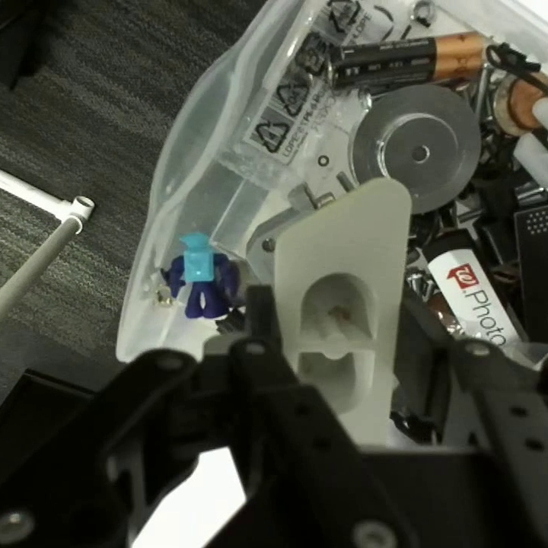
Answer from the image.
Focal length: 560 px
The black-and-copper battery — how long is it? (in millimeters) 49 millimeters
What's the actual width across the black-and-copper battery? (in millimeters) 13 millimeters
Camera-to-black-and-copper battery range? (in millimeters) 178 millimeters
